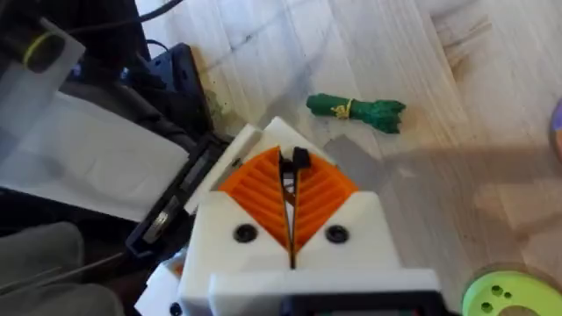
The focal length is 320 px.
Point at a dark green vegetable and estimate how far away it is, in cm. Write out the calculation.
Location: (356, 111)
Opposite edges: (307, 107), (400, 117)
Span in pixels = √((400 − 307)² + (117 − 107)²) = 94 px
True span ≈ 10.1 cm
Depth = focal length × true span ÷ span in pixels = 320 × 10.1 ÷ 94 = 34.4 cm
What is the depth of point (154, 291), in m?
0.224
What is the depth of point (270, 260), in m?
0.127
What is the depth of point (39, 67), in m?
0.146
